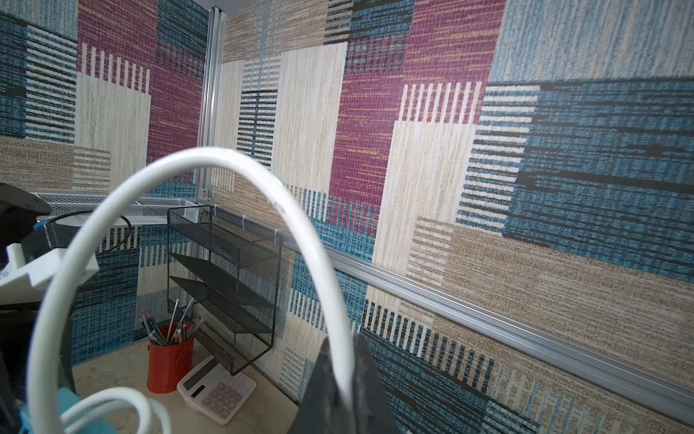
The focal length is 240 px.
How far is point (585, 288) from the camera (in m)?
0.332
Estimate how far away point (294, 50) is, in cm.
59.5
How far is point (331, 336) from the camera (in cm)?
7.9
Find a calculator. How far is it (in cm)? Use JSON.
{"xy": [215, 394], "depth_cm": 57.8}
